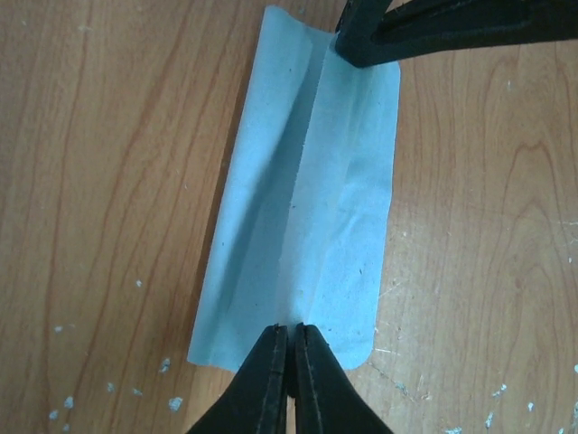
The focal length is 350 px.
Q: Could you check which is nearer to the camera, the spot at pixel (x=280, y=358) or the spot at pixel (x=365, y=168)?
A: The spot at pixel (x=280, y=358)
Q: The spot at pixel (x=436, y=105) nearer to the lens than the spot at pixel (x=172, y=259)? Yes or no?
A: No
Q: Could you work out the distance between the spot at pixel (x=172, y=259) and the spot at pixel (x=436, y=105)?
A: ~129 mm
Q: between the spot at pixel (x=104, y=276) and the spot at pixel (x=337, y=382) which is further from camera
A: The spot at pixel (x=104, y=276)
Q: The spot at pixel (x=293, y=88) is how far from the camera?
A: ~139 mm
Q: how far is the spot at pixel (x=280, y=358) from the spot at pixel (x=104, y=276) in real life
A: ~77 mm
